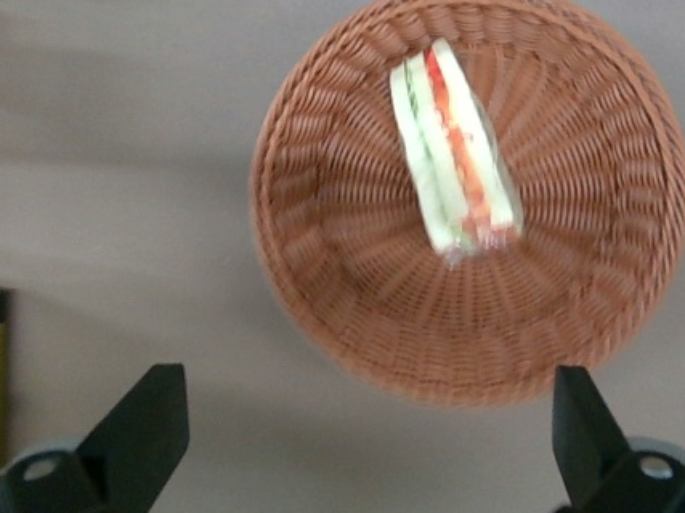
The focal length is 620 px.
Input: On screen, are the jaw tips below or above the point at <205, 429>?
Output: above
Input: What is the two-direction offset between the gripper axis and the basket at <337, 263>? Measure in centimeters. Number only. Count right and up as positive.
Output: [-4.9, -6.4]
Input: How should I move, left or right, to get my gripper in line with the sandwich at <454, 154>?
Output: right
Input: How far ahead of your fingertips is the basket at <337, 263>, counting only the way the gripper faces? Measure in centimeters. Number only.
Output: 29.7
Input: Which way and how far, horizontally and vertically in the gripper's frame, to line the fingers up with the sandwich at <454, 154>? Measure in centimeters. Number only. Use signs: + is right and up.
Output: [3.3, 3.0]
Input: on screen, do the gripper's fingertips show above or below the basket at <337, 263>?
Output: below
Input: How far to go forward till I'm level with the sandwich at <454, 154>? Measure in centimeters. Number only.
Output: 21.3
